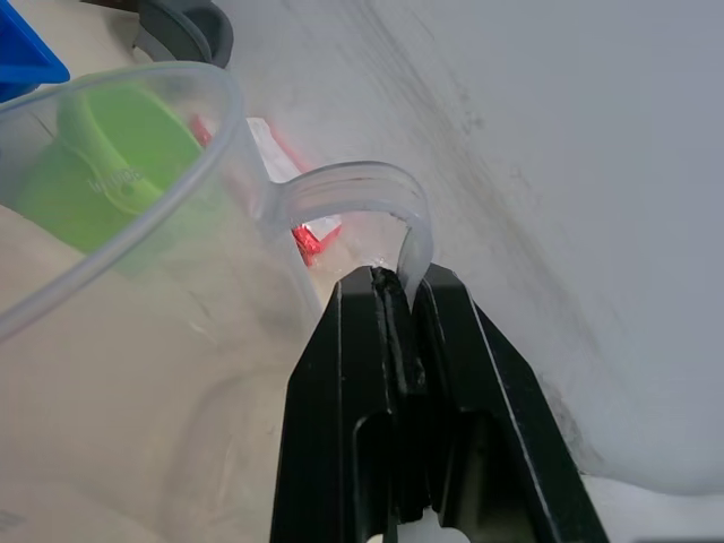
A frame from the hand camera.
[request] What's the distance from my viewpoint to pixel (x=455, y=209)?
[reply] 28.1 inches
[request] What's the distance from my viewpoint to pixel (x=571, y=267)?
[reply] 28.3 inches
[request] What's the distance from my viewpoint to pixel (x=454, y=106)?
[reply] 26.0 inches
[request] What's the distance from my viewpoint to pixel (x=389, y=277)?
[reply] 3.2 inches
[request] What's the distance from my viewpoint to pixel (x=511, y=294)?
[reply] 29.4 inches
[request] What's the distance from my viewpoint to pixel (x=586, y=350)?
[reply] 30.3 inches
